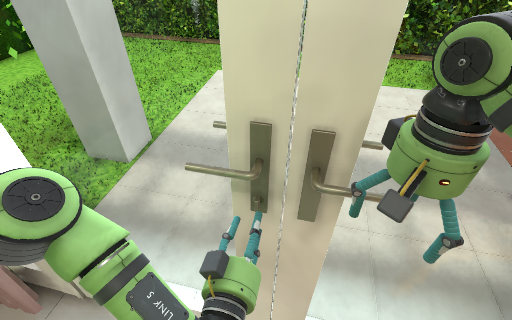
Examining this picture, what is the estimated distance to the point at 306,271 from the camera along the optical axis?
712 millimetres

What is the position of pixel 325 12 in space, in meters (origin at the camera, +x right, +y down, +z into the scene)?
(0.086, -0.182, 0.329)

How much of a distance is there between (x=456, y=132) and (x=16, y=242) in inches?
16.72

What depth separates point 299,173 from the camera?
1.647 feet

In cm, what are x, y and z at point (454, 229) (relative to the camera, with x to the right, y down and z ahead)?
(21.1, 7.4, 28.4)

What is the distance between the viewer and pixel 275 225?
0.618m

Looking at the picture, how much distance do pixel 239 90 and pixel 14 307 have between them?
1531 millimetres

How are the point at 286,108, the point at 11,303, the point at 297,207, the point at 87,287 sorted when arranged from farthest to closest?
the point at 11,303 → the point at 297,207 → the point at 286,108 → the point at 87,287

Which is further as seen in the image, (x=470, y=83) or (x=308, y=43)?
(x=308, y=43)

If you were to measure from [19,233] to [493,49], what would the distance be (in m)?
0.433

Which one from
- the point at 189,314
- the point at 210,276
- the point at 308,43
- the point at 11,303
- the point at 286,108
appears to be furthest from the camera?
the point at 11,303

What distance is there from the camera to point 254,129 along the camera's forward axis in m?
0.455

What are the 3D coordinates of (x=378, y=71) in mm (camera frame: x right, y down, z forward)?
(164, -119, 358)

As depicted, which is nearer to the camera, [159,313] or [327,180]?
[159,313]

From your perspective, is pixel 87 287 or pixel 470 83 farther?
pixel 87 287

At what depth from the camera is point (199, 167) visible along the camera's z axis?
471 millimetres

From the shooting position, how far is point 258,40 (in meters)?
0.368

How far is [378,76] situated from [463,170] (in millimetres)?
167

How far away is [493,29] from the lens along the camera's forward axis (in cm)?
19.5

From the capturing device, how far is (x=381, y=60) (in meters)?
0.349

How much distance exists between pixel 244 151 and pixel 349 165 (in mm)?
189

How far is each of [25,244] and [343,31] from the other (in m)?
0.422

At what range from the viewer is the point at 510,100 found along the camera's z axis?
0.200 meters
